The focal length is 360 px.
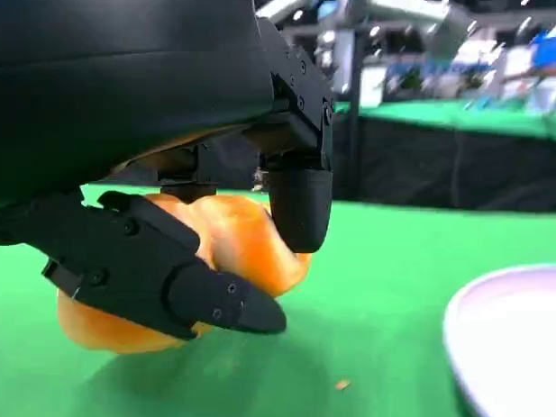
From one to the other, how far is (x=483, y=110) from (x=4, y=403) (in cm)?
90.3

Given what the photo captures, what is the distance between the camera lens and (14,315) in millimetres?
226

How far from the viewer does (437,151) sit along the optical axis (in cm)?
75.9

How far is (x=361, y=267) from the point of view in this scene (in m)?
0.277

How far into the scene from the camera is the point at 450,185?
76.4 centimetres

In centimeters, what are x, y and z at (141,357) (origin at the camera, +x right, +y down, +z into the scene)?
(-7.1, 7.8, 18.4)

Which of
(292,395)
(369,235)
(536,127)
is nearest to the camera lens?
(292,395)

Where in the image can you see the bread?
[232,241]

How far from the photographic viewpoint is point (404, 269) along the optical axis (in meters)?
0.269

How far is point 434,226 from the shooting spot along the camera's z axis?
35.7 centimetres

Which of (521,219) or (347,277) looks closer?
(347,277)

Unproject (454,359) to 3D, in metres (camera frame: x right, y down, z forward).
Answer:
(0.072, 0.062, 0.142)

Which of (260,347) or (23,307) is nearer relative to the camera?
(260,347)

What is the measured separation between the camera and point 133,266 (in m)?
0.085

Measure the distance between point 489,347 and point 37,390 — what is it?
0.218 m

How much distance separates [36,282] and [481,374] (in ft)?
0.982

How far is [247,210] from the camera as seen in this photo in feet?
0.471

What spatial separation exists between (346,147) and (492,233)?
19.60 inches
